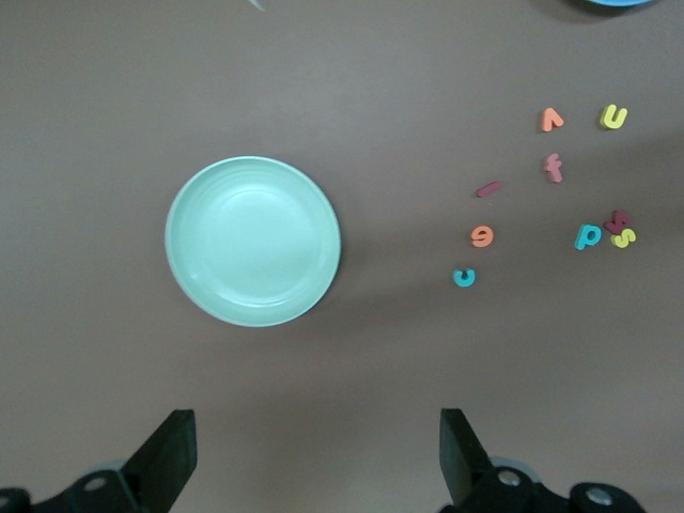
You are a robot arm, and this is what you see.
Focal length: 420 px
From the camera's point of view, is the point at <495, 448> more than 0.43m away? (Y/N) -> Y.
How much further from the camera does the point at <391, 379> appear to be than the point at <177, 19>? -> How much farther the point at <391, 379> is than the point at <177, 19> from the camera: 0.098m.
From this vantage point, how far off is the point at <391, 311>? -> The distance between the lens and the point at <391, 311> is 0.519m.
Can you tell how far the point at <502, 142> is from the camera? -> Along the camera's viewing axis, the point at <502, 142> is 0.477m out.
Give me the direct distance from the point at <370, 71> to the point at <177, 19>. -> Between the point at <370, 71> and the point at <177, 19>, the distance is 0.214m.
Could you estimate how far the point at <429, 243> is from the camera? -> The estimated depth of the point at <429, 243> from the camera is 0.501m.
What's the length of the vector from the point at <502, 142> to the point at <429, 243>? -> Measured point to point, the point at <502, 142> and the point at <429, 243> are 0.143m apart.
Quick sanity check: the point at <370, 71> more than 0.9m out from the camera? (Y/N) -> N.
